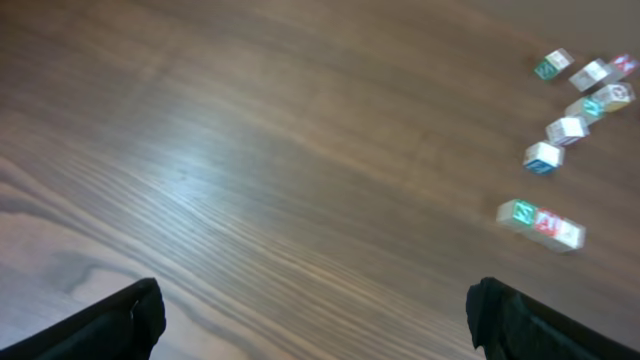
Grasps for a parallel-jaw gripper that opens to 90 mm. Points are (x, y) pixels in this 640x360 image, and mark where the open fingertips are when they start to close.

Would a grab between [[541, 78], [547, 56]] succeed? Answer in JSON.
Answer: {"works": true}

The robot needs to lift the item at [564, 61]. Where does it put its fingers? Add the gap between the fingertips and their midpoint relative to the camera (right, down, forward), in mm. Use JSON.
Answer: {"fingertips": [[533, 54], [566, 82]], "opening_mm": 67, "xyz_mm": [372, -184, 524]}

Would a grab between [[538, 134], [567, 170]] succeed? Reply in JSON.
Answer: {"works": false, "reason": "slips"}

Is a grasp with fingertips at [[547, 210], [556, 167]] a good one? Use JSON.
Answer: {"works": false, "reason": "slips"}

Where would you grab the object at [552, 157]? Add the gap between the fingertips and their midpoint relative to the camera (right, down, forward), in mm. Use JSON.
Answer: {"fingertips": [[524, 142], [554, 178]], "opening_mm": 64, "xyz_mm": [309, -30, 458]}

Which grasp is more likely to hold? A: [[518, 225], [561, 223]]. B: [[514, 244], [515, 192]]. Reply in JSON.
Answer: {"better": "B", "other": "too_narrow"}

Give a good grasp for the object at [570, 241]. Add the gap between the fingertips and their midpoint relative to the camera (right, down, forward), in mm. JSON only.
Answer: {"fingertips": [[536, 246], [543, 204]], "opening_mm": 62, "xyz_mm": [286, 57, 422]}

